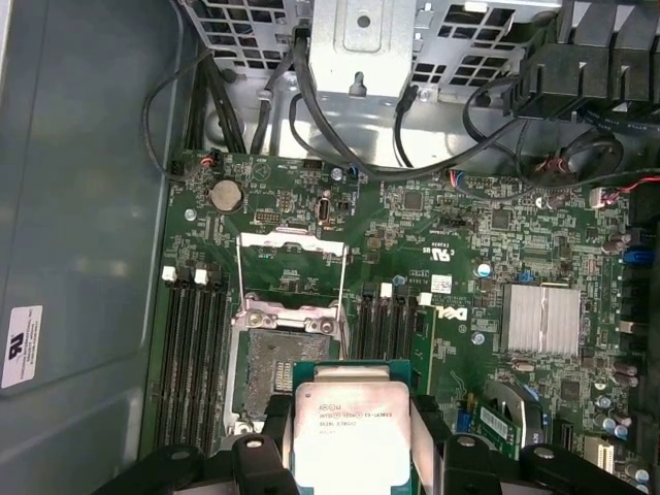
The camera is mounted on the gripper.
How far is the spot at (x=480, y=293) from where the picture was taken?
Around 265mm.

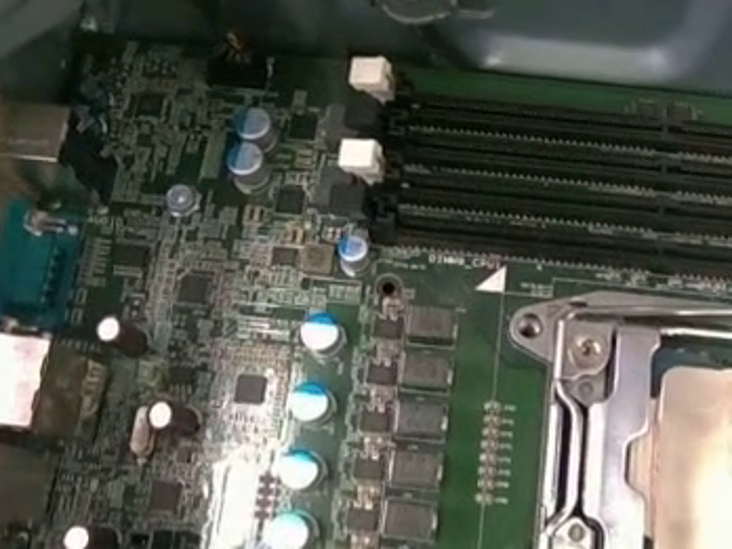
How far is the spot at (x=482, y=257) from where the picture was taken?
Around 188mm.

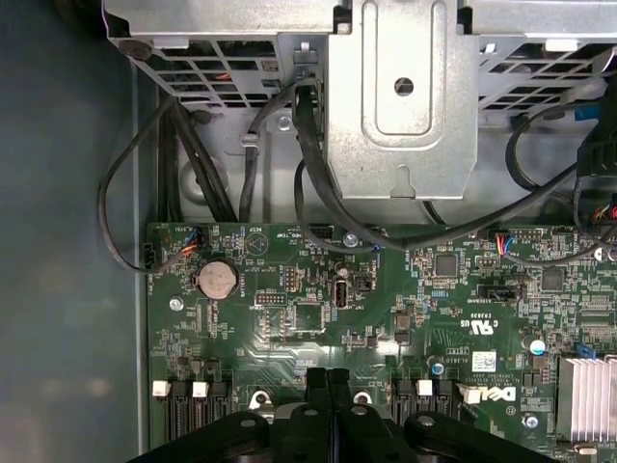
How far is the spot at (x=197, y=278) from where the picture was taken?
Around 203mm.

